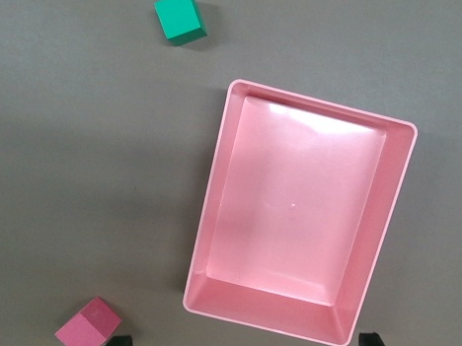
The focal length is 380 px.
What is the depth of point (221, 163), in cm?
53.4
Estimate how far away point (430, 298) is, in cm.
62.0
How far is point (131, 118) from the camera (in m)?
0.575
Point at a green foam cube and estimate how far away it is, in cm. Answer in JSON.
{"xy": [179, 17], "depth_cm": 49.4}
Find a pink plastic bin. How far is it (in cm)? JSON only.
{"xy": [212, 194], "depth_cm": 52.5}
